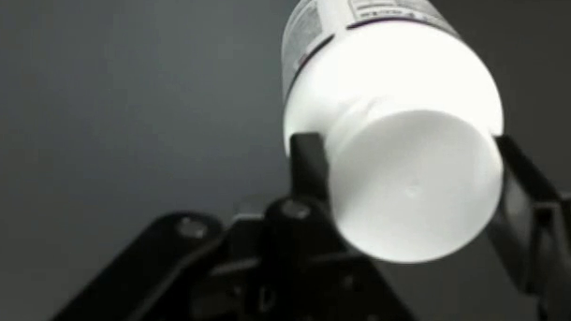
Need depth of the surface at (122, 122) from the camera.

I'd say 349mm.

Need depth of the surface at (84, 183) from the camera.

I'd say 368mm.

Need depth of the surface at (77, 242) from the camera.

I'd say 385mm.

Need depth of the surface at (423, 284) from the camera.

I'd say 383mm.

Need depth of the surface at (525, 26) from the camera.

I'd say 312mm.

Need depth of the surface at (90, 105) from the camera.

I'd say 346mm.

